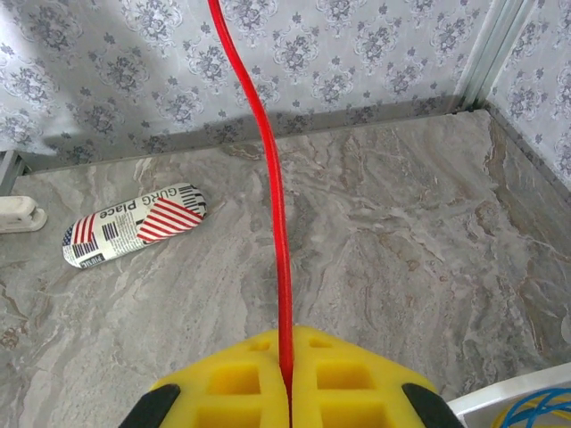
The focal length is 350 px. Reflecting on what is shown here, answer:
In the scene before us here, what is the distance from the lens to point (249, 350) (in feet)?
0.254

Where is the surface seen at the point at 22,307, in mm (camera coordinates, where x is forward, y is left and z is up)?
(367, 281, -99)

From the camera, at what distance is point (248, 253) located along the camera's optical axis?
0.401 m

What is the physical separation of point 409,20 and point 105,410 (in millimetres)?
576

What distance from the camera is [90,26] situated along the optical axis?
0.405 metres

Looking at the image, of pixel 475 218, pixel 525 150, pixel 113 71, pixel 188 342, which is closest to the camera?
pixel 188 342

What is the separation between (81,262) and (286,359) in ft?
1.255

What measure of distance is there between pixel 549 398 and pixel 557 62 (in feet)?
1.325

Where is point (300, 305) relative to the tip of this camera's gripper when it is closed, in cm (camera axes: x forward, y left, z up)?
(26.8, -1.3, -5.9)

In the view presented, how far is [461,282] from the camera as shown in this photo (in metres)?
0.373

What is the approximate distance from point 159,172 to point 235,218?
0.453ft

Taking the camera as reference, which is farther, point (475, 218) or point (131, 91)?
point (131, 91)

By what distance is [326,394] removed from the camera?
60 millimetres

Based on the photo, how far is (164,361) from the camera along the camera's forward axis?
0.331 m

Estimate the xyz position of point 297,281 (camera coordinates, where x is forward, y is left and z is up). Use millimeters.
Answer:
(379, -12, -73)

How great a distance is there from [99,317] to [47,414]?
0.089 meters

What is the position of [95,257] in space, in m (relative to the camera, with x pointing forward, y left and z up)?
(0.381, 0.210, -0.047)

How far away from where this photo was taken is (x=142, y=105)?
500 millimetres

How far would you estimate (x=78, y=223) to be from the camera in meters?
0.393

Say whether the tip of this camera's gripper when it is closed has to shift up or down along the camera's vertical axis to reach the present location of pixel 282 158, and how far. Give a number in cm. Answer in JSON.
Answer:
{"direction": "up", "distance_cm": 11.4}

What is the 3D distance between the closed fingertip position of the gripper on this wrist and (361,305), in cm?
28.4

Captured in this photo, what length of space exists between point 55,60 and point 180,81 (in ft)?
0.490

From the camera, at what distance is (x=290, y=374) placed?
0.068 meters

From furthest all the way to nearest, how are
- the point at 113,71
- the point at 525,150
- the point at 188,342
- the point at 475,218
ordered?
the point at 525,150
the point at 113,71
the point at 475,218
the point at 188,342

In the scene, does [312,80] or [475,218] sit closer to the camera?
[475,218]

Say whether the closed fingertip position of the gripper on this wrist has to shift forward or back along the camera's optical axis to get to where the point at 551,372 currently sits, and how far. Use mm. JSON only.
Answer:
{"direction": "forward", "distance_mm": 154}
